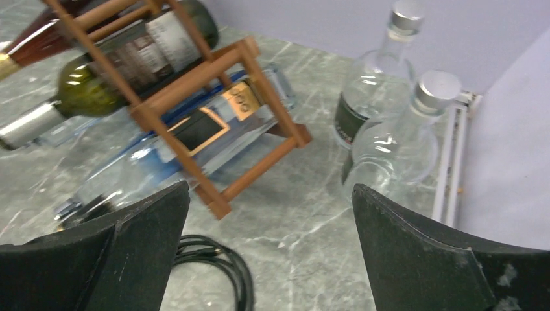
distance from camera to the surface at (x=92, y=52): 296 mm
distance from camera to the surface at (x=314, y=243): 406 mm
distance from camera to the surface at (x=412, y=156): 297 mm
